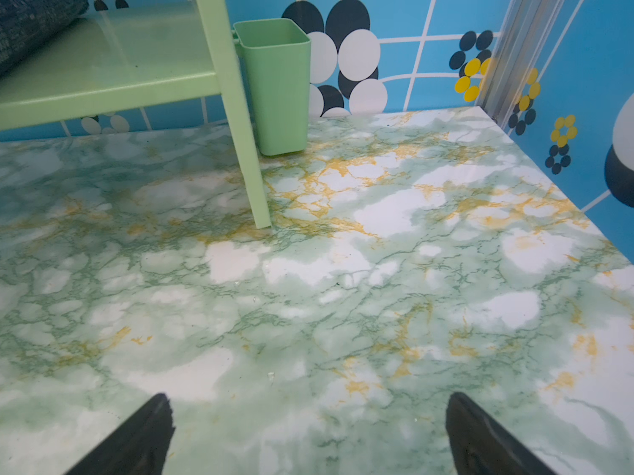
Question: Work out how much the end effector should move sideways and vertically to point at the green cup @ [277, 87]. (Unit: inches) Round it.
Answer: It needs 1 in to the left and 4 in up.

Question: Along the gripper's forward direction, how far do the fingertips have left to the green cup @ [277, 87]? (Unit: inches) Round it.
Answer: 10 in along the approach axis.

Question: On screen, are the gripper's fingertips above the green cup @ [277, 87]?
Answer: No.

